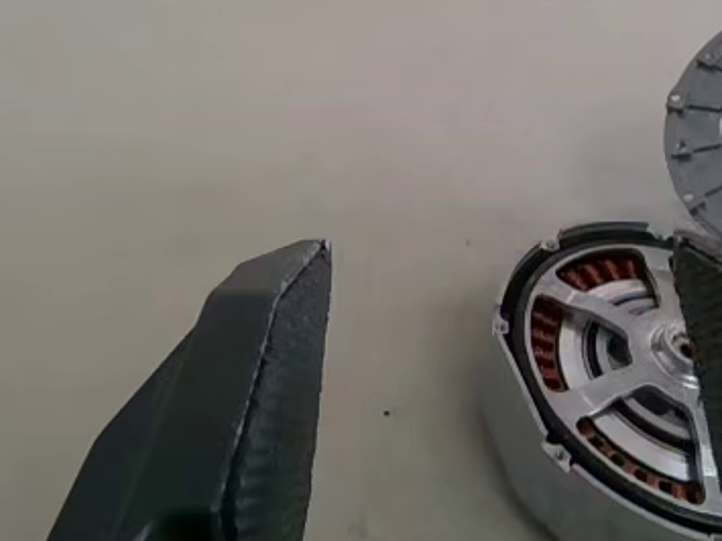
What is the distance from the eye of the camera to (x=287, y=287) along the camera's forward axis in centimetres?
8.3

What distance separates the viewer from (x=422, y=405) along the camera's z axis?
8.22 inches

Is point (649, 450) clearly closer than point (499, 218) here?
Yes

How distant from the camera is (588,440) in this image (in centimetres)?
17.9

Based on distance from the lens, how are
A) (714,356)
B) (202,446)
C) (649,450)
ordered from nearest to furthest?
(202,446), (714,356), (649,450)

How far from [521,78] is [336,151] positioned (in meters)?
0.102

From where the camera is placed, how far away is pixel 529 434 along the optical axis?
0.597 ft

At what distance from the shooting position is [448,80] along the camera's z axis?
32.4 centimetres

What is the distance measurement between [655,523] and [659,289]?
65mm

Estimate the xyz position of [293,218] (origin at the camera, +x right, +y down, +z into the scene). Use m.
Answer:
(-0.020, -0.016, 0.252)

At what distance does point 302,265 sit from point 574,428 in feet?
0.358

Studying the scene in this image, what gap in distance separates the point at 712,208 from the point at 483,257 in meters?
0.070

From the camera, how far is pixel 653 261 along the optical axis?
211 millimetres

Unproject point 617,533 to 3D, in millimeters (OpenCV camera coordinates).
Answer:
(55, 56, 172)

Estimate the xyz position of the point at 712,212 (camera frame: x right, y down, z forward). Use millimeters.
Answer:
(103, -17, 228)

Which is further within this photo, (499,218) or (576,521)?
(499,218)

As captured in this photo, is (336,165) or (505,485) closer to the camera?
(505,485)

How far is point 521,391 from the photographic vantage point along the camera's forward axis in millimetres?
184

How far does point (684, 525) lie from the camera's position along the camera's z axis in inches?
6.49

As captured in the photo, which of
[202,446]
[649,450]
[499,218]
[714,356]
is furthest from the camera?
[499,218]

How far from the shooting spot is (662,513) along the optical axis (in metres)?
0.166

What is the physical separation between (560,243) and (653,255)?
0.025m
